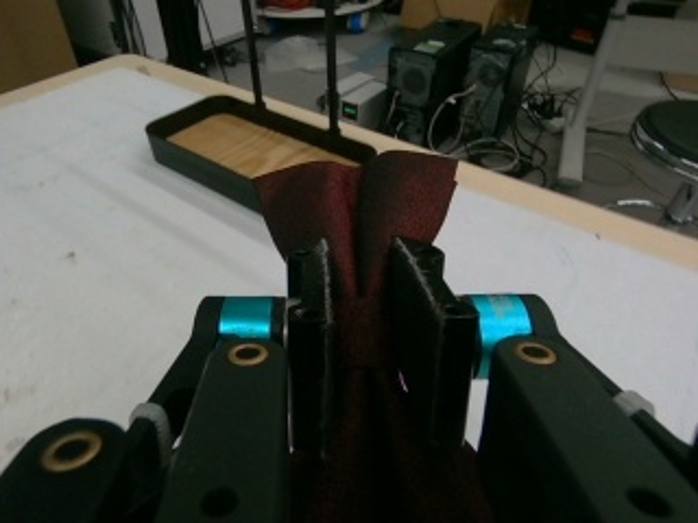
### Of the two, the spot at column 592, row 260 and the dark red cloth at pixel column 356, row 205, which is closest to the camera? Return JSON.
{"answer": "dark red cloth at pixel column 356, row 205"}

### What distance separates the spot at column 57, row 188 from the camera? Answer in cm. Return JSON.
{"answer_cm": 39.1}

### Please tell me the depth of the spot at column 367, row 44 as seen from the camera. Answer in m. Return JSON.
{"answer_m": 2.621}

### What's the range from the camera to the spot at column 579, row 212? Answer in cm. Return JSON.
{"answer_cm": 40.9}

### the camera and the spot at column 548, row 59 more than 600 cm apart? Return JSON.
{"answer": false}

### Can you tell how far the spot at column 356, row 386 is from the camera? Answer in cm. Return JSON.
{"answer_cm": 9.4}

